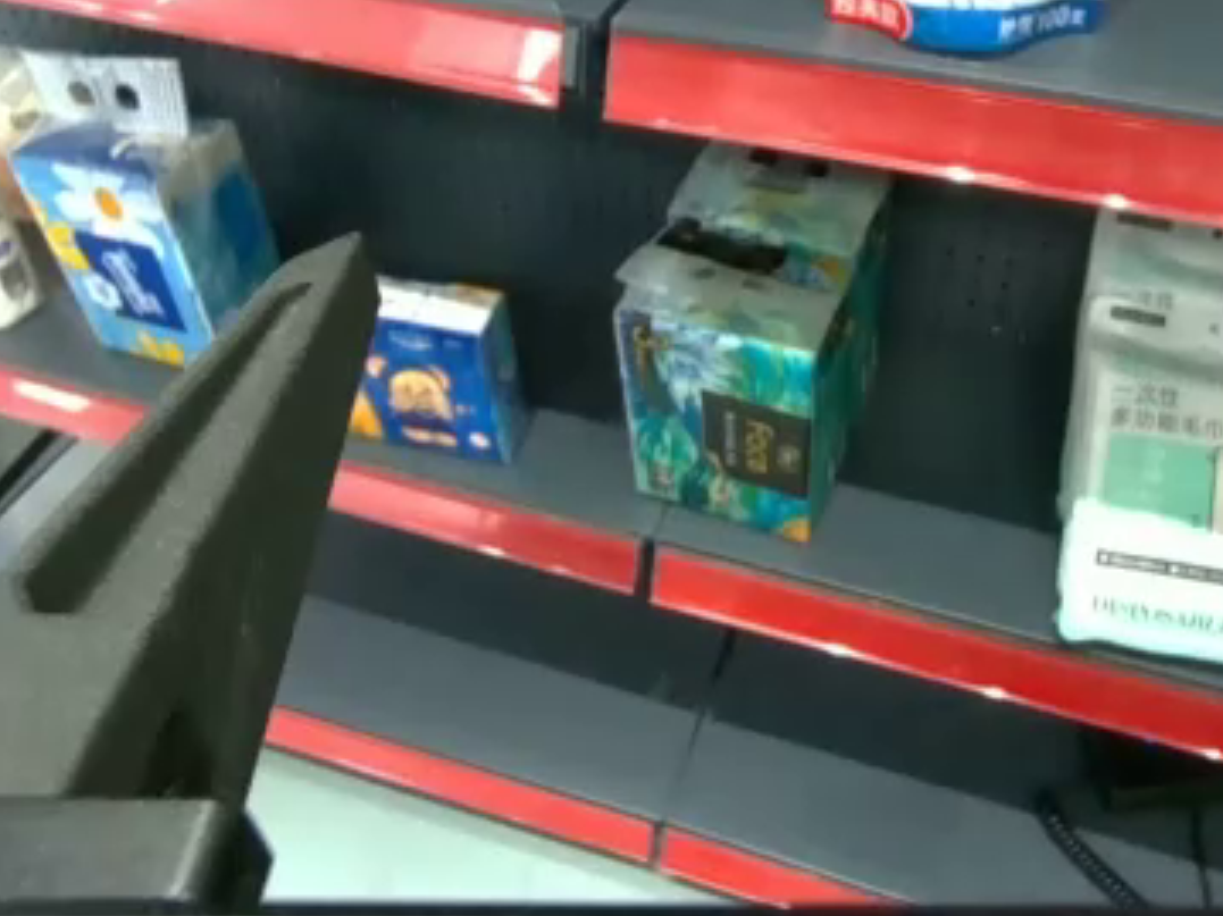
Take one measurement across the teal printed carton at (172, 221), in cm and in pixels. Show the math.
True span ≈ 14.3 cm
Opposite edges: (67, 267), (255, 187)
Span in pixels = √((255 − 67)² + (267 − 187)²) = 204 px
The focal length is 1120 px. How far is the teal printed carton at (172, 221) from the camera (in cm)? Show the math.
Distance = focal length × true span ÷ span in pixels = 1120 × 14.3 ÷ 204 = 78.5 cm
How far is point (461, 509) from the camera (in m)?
0.775
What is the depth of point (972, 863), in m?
0.934
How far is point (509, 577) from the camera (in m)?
1.103
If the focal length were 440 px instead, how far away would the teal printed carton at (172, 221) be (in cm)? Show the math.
Distance = focal length × true span ÷ span in pixels = 440 × 14.3 ÷ 204 = 30.8 cm
